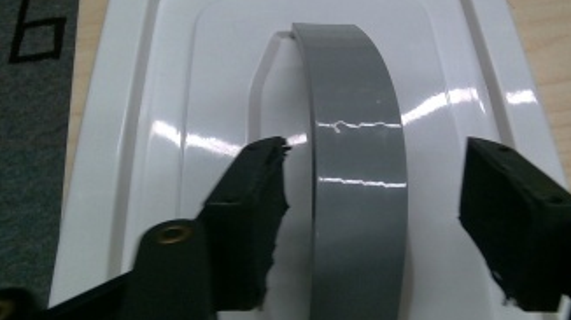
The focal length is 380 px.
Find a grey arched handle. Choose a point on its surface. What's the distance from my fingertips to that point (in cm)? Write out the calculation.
Where the fingertips would meet: at (374, 174), depth ≈ 11.4 cm
Grey arched handle: at (361, 187), depth ≈ 9.7 cm
Ahead = object depth - fingertip depth = 9.7 - 11.4 = -1.7 cm
Right of the fingertips ≈ -0.4 cm
Down from the fingertips ≈ 0.3 cm
Straight-line distance = √(ahead² + right² + down²) = √((-1.7)² + (-0.4)² + 0.3²) = 1.8 cm
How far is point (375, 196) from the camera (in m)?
0.10
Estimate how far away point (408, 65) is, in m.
0.16
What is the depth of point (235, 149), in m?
0.14
